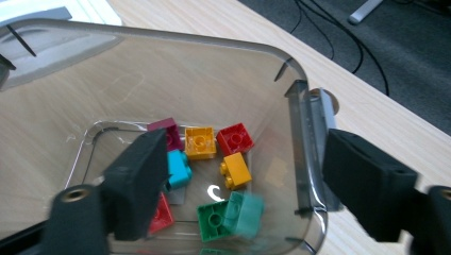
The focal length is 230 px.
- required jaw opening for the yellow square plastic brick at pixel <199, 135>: 3.2 cm.
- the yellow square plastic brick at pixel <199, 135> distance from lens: 26.1 cm.
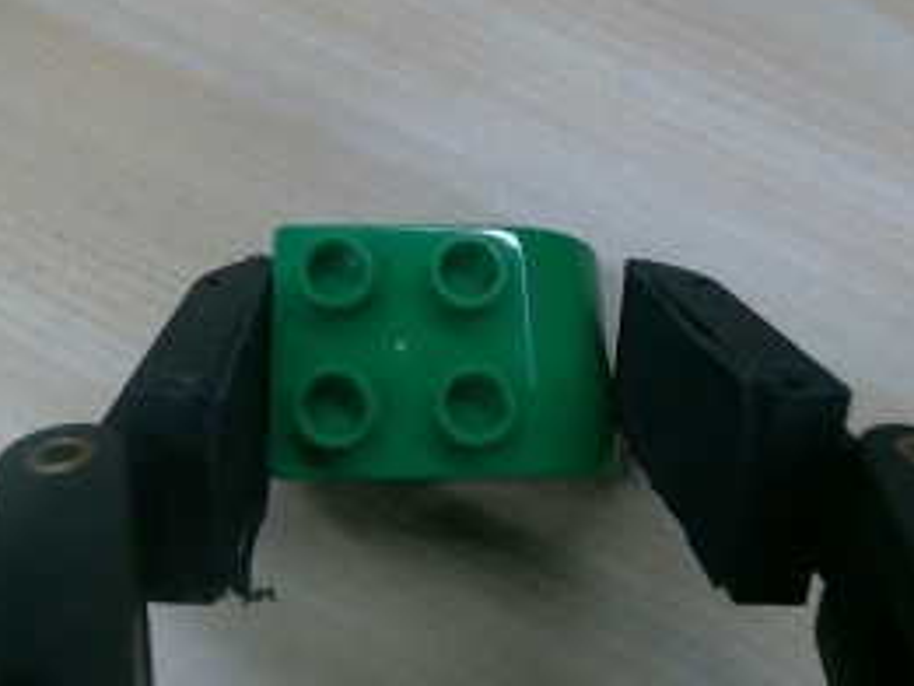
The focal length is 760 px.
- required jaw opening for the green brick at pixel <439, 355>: 2.8 cm.
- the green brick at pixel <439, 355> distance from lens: 8.6 cm.
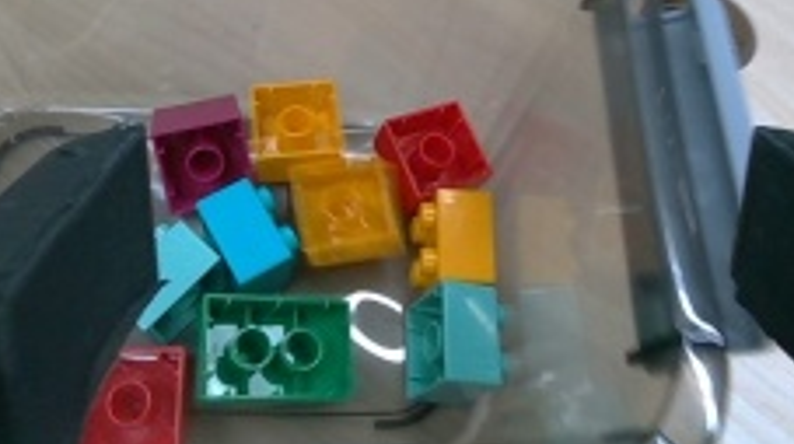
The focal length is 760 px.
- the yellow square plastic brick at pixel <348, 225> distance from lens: 26.5 cm.
